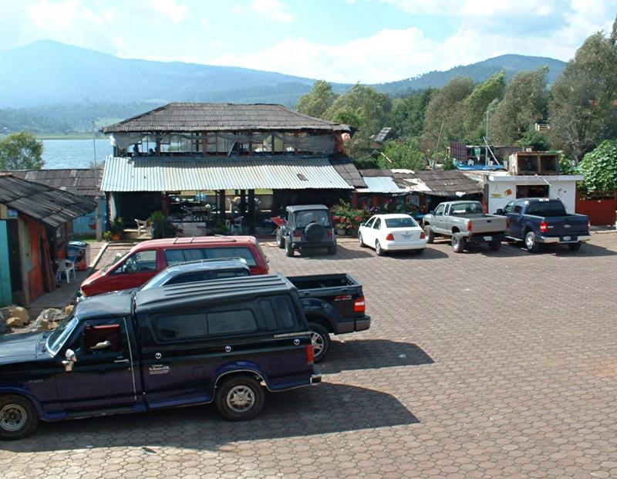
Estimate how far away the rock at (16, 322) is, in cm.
1443.8
